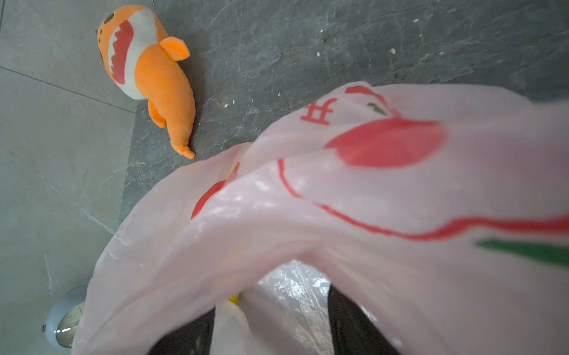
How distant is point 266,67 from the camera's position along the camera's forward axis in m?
0.25

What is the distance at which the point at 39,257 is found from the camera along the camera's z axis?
0.40 m

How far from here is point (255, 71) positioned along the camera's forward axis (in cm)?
26.4

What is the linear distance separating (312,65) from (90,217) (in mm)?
562

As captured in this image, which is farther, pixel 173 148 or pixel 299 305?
pixel 173 148

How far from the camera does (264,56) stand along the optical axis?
257 millimetres

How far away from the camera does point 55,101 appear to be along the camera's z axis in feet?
1.27

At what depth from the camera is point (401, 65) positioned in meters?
0.18

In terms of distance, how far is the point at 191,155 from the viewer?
1.017 ft

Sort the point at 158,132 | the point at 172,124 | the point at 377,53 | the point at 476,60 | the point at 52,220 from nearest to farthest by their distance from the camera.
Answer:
the point at 476,60, the point at 377,53, the point at 172,124, the point at 158,132, the point at 52,220

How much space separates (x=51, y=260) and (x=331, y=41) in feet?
2.10

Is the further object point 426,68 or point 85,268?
point 85,268

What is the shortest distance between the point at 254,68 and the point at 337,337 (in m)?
0.27

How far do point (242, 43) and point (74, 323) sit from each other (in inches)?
19.54

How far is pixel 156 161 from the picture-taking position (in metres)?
0.37

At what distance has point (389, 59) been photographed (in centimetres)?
18.3

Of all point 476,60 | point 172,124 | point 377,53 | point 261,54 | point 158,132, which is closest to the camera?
point 476,60

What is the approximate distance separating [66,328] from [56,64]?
1.463 feet

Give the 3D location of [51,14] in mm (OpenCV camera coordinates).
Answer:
(-407, -285, 368)

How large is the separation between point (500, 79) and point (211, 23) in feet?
1.16

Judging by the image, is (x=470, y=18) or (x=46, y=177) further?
(x=46, y=177)

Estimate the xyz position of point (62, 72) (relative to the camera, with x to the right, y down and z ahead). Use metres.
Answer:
(-0.410, -0.195, 0.390)

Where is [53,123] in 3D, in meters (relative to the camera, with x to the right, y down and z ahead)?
(-0.428, -0.100, 0.392)
